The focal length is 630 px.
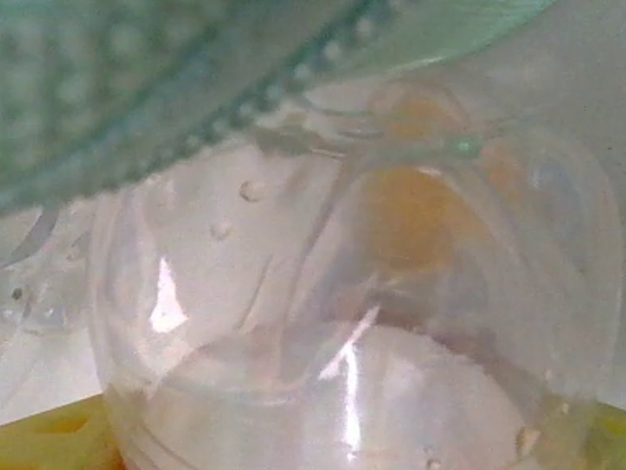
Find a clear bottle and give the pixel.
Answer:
[354, 298]

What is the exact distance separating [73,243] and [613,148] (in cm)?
9.1

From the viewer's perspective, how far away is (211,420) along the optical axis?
7.9 cm

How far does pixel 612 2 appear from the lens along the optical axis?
3.49 inches

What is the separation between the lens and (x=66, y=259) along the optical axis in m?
0.114

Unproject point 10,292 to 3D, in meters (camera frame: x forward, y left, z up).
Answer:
(0.107, 0.050, -0.009)

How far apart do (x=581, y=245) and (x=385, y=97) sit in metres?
0.040

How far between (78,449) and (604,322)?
80 millimetres

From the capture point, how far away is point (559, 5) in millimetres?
92

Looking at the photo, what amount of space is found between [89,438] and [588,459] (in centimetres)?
6.0

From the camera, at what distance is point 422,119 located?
0.342 ft

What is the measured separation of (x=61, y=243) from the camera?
109 millimetres

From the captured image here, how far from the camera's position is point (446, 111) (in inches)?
4.10

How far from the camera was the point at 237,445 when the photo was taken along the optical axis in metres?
0.077

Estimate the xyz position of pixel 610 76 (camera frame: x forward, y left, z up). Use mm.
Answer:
(92, -45, 24)
